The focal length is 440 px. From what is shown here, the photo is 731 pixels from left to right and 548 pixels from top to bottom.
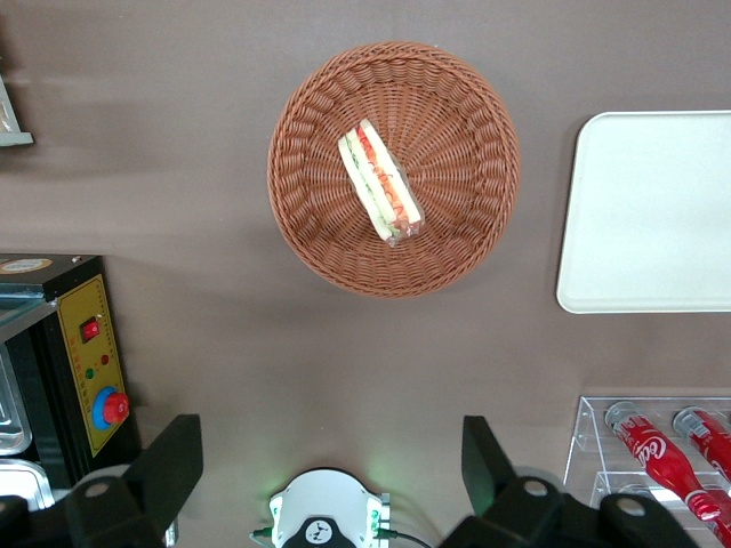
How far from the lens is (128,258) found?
1.999 feet

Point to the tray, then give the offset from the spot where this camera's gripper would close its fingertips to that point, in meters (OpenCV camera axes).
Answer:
(651, 210), offset (0.384, -0.144, 0.415)

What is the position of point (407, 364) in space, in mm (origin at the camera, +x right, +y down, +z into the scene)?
(58, 127, 663)

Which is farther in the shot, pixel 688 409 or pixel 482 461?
pixel 688 409

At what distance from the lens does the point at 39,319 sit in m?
0.481

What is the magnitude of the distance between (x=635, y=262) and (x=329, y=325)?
433mm

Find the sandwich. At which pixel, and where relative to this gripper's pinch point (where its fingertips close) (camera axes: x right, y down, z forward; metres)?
(379, 182), offset (0.024, -0.159, 0.318)

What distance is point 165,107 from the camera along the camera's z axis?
0.543 m

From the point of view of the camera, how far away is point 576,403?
68.3 centimetres

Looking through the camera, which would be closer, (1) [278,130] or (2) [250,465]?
(1) [278,130]

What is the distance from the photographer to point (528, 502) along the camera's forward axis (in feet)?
0.323

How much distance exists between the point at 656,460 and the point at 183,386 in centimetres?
66.7

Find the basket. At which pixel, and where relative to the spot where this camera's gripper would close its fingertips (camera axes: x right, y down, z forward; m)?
(457,137), offset (0.120, -0.226, 0.375)

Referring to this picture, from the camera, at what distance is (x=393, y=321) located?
0.638m

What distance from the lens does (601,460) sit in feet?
2.299

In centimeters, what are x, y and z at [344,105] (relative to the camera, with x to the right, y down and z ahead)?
(-2.9, -20.9, 52.9)

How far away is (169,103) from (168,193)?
11.2 centimetres

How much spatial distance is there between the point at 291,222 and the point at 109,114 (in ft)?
0.870

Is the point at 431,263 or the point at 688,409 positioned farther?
the point at 688,409

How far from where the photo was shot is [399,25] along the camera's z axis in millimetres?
510
